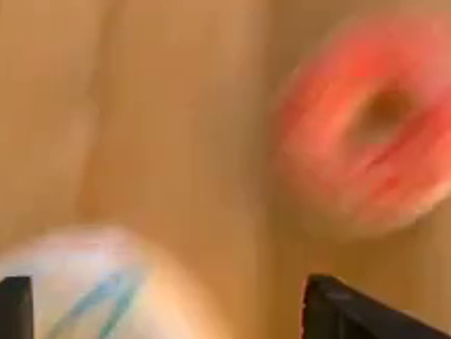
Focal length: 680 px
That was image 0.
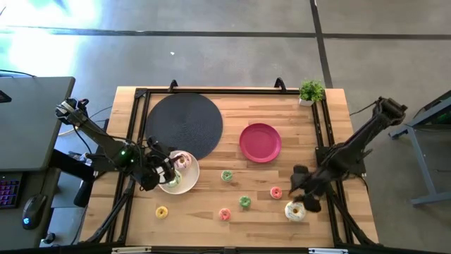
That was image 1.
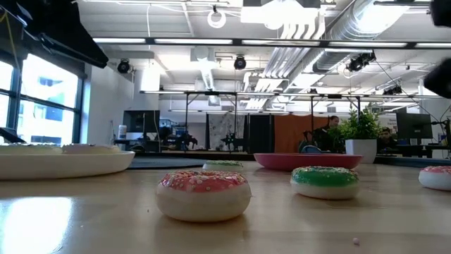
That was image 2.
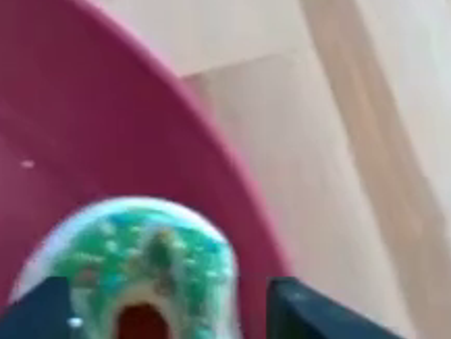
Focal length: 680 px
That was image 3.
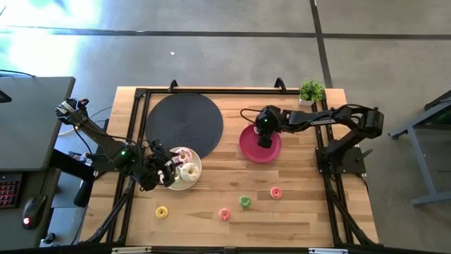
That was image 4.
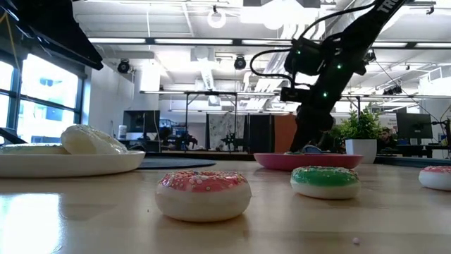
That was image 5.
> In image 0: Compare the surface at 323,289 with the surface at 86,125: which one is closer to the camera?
For the surface at 323,289 versus the surface at 86,125, closer to the camera is the surface at 323,289.
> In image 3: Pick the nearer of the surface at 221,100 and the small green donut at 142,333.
Comparing the surface at 221,100 and the small green donut at 142,333, the smaller distance from the camera belongs to the small green donut at 142,333.
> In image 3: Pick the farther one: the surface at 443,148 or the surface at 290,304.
In terms of distance to the camera, between the surface at 443,148 and the surface at 290,304 the larger belongs to the surface at 443,148.
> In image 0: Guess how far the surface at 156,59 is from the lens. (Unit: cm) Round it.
By my estimate, the surface at 156,59 is 20 centimetres from the camera.
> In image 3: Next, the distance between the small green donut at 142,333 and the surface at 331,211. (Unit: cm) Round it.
As the crow flies, the small green donut at 142,333 to the surface at 331,211 is 6 centimetres.
